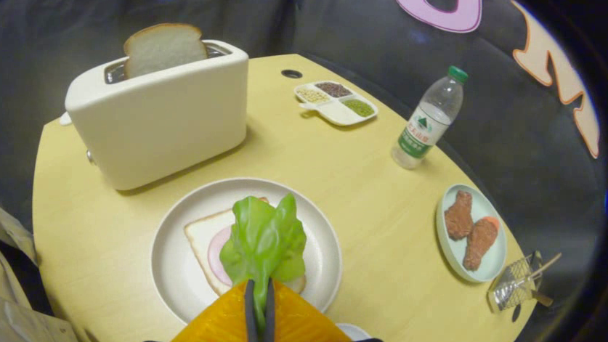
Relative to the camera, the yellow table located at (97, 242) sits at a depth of 198 mm.
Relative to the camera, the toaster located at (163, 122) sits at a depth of 217 mm.
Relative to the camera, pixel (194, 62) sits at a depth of 207 mm.
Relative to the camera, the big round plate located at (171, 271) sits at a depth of 197 mm.
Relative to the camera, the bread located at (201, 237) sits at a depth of 219 mm.
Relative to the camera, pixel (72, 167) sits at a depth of 252 mm.
